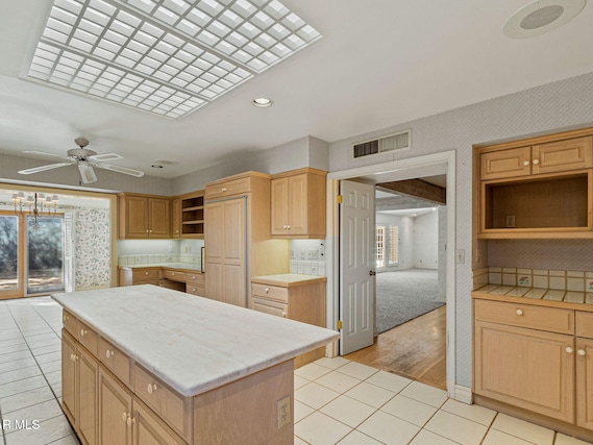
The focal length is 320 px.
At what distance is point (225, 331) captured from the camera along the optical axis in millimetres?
1575

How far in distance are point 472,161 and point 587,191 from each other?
86 centimetres

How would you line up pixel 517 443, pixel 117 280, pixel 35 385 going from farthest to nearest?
pixel 117 280
pixel 35 385
pixel 517 443

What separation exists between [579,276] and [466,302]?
0.90 m

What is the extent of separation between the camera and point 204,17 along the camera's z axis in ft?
5.47

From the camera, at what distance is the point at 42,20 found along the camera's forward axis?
168cm

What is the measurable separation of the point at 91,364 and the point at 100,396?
0.70 ft

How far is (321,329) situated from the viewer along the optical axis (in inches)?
62.2

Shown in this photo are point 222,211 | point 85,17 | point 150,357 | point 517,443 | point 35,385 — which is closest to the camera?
point 150,357

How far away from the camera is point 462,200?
2.74 m

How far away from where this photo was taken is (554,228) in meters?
2.36

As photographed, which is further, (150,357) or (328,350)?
(328,350)

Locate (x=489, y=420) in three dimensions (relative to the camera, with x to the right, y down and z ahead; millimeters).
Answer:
(1467, 1506, 2381)

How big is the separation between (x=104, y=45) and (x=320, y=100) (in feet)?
5.09

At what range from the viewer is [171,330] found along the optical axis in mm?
1595

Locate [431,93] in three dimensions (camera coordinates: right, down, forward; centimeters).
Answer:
(108, -103, 251)

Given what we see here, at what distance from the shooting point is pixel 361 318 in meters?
3.96

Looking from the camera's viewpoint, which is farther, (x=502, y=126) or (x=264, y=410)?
(x=502, y=126)

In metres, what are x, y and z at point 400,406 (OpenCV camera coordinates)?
(0.86, 1.53, 2.60)

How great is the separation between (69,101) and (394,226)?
40.8 ft

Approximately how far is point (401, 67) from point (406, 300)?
570 centimetres

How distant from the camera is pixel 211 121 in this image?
10.4ft

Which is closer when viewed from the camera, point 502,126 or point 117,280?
point 502,126
